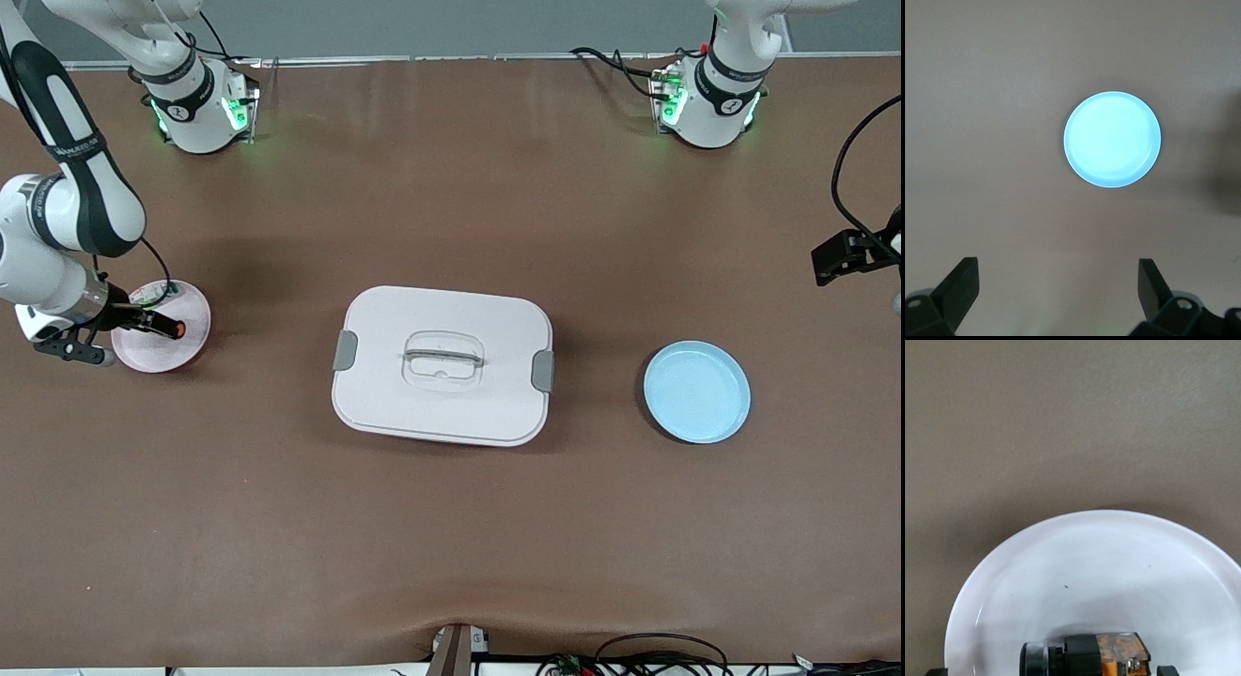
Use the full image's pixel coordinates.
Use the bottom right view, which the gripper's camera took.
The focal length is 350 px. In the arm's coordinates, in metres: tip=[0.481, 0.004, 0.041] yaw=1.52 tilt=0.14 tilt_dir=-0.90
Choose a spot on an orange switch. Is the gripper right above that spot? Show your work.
Orange switch: at (1083, 673)
Where the gripper would land: (1061, 644)
Error right in the image ≈ 0.013 m
Error up in the image ≈ -0.008 m
Image right, in the arm's axes = (cos(yaw), sin(yaw)) = (cos(1.52), sin(1.52)) = (0.051, 0.999)
Image up, in the arm's axes = (-sin(yaw), cos(yaw)) = (-0.999, 0.051)
Move = error right · image right + error up · image up = 0.013 · (0.051, 0.999) + (-0.008) · (-0.999, 0.051) = (0.009, 0.013) m
Target = tip + move = (0.481, 0.004) + (0.009, 0.013) = (0.490, 0.017) m
Length of the move = √(0.009² + 0.013²) = 0.016 m
Lined up (within 0.02 m)? 0.016 < 0.02, so yes
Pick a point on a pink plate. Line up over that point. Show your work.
Pink plate: at (1110, 562)
Where the gripper would land: (1061, 644)
Error right in the image ≈ 0.027 m
Error up in the image ≈ 0.040 m
Image right, in the arm's axes = (cos(yaw), sin(yaw)) = (cos(1.52), sin(1.52)) = (0.051, 0.999)
Image up, in the arm's axes = (-sin(yaw), cos(yaw)) = (-0.999, 0.051)
Move = error right · image right + error up · image up = 0.027 · (0.051, 0.999) + 0.040 · (-0.999, 0.051) = (-0.039, 0.029) m
Target = tip + move = (0.481, 0.004) + (-0.039, 0.029) = (0.442, 0.033) m
Length of the move = √((-0.039)² + 0.029²) = 0.049 m
Lined up before the move (within 0.02 m)? 0.049 ≥ 0.02, so no
